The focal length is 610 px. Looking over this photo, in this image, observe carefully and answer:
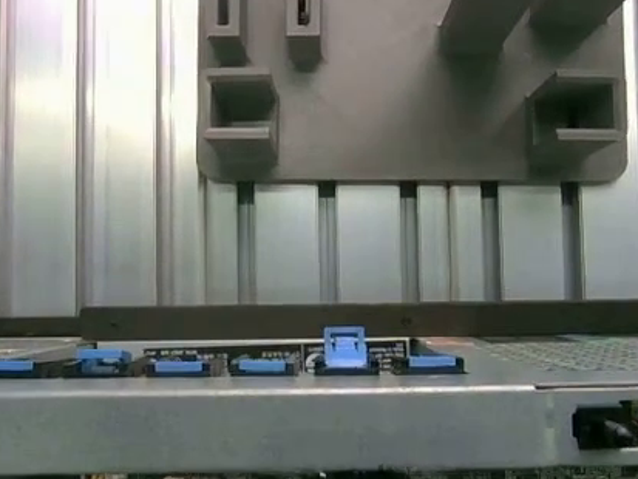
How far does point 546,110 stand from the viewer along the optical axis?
0.284m

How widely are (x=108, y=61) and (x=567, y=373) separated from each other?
25.8cm

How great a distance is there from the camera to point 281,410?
0.401ft

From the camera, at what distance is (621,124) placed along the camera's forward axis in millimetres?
256

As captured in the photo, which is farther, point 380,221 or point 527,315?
point 380,221

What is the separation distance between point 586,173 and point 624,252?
0.043 metres

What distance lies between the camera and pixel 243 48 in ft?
0.948

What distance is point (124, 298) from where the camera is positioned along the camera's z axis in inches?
11.53

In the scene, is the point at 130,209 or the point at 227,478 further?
the point at 130,209

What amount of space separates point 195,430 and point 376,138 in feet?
0.664

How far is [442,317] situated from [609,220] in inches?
3.92

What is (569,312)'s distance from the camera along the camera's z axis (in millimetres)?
273

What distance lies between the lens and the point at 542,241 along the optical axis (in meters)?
0.295

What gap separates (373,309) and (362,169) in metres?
0.069

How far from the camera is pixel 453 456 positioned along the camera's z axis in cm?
12.1

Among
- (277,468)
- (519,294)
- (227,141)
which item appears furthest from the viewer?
(519,294)

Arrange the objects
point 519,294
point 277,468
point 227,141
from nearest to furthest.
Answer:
point 277,468
point 227,141
point 519,294

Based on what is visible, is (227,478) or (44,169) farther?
(44,169)

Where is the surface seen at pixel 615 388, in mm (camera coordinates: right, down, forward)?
(62, 31, 123)

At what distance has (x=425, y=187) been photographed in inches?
11.77

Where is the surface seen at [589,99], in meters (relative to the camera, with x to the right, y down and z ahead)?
(0.120, -0.062, 0.270)

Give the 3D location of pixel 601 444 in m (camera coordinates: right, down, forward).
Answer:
(0.058, 0.042, 0.121)

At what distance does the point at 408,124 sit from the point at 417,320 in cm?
9.5
